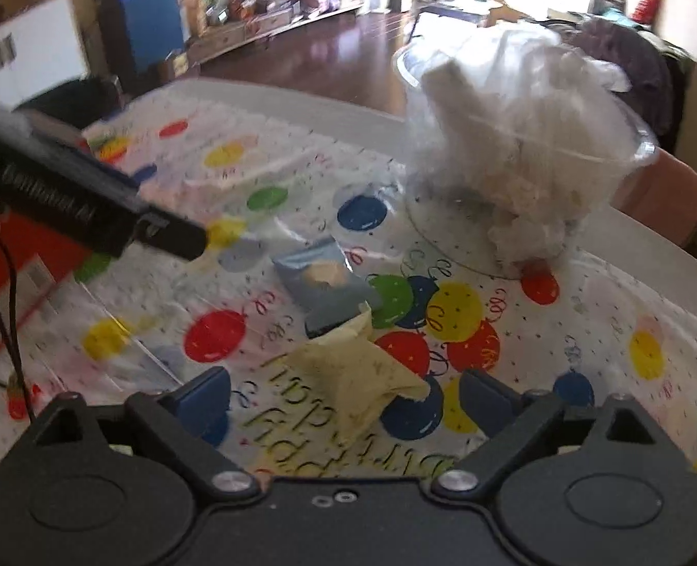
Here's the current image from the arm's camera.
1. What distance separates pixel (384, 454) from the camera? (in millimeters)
Approximately 226 millimeters.
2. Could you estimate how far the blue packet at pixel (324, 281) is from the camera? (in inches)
Around 11.2 inches.
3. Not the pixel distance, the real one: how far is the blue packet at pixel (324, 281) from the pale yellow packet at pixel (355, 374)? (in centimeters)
Close to 8.7 centimeters.
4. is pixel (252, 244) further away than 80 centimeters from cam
No
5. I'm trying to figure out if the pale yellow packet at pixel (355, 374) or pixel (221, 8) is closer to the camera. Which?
The pale yellow packet at pixel (355, 374), by the look of it.
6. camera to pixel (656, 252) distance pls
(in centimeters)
35.1 centimeters or so.
